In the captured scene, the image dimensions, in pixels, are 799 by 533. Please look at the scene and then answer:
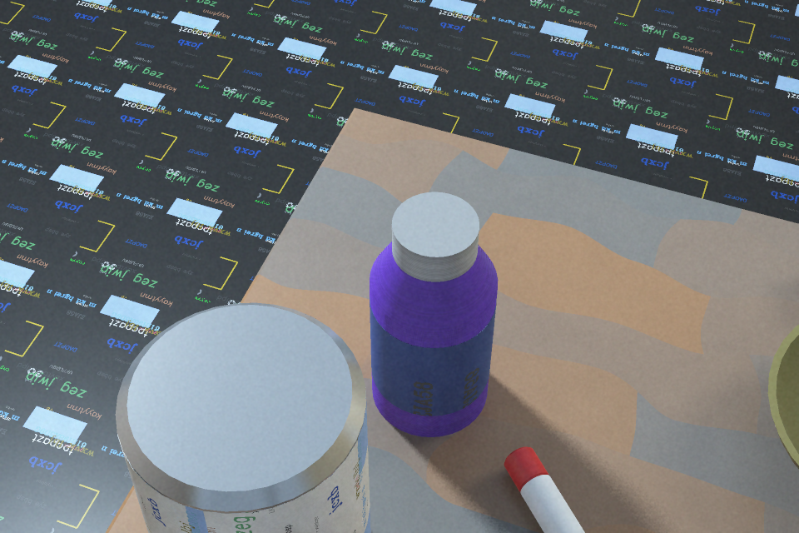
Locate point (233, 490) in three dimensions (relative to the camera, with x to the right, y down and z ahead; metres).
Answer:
(-0.046, 0.062, 0.344)

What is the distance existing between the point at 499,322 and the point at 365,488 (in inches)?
5.78

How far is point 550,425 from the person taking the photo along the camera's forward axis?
48.9 centimetres

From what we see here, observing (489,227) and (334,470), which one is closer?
(334,470)

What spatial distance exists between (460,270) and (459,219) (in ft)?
0.057

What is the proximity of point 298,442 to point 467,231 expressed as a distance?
105mm

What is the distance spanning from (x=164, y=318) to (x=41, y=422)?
0.181 meters

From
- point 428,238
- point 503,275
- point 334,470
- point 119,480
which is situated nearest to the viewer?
point 334,470

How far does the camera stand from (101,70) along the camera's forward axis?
5.543ft

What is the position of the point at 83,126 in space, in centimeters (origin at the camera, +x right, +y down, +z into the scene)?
(-41.1, -18.3, 161.9)

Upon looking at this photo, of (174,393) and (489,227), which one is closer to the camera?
(174,393)

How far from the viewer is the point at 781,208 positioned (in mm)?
1527

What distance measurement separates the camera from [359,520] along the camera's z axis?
0.396 m

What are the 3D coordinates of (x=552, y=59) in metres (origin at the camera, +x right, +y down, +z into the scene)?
(0.209, -0.284, 1.706)

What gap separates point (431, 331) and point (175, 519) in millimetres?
118

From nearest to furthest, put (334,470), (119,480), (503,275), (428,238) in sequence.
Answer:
(334,470), (428,238), (503,275), (119,480)

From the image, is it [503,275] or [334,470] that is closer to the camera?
[334,470]

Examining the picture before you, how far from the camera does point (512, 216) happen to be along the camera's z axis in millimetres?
560

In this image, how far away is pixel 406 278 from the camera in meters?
0.429

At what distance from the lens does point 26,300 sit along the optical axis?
56.38 inches

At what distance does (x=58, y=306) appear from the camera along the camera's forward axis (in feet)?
4.678

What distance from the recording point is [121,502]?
126.3 centimetres
